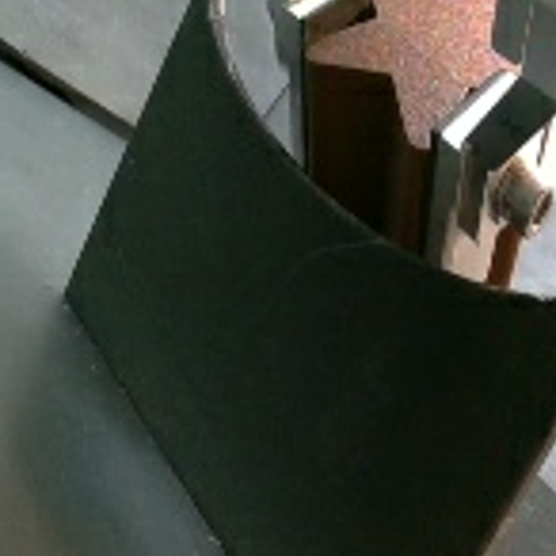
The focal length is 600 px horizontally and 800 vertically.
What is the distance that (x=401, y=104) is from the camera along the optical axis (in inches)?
4.62

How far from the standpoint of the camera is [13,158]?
23.3 centimetres

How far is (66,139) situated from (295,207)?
0.214 metres

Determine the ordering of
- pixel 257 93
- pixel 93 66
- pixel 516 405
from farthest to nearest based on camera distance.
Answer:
pixel 257 93, pixel 93 66, pixel 516 405

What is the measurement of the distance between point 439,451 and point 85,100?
33.0cm

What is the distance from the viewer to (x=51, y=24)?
1.197ft

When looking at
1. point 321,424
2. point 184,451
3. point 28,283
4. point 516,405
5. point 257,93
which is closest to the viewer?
point 516,405

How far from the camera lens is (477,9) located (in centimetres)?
13.5

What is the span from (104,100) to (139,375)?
0.887 feet

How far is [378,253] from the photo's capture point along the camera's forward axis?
0.370ft

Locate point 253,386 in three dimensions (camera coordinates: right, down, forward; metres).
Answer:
(-0.005, 0.017, 0.126)

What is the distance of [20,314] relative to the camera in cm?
14.7

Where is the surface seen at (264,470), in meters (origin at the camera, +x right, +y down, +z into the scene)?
(-0.003, 0.030, 0.121)

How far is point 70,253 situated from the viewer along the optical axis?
195mm

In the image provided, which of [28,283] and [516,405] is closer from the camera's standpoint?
[516,405]

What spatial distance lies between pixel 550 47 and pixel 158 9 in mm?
382

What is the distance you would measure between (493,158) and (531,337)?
0.025 m

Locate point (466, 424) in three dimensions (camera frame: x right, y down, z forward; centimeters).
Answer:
(3.2, 1.9, 9.7)

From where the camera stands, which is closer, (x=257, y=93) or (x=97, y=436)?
(x=97, y=436)

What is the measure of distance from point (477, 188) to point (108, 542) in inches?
3.15

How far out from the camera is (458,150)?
0.103 m

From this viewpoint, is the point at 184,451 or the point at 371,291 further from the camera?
the point at 184,451

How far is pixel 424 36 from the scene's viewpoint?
13.0 cm
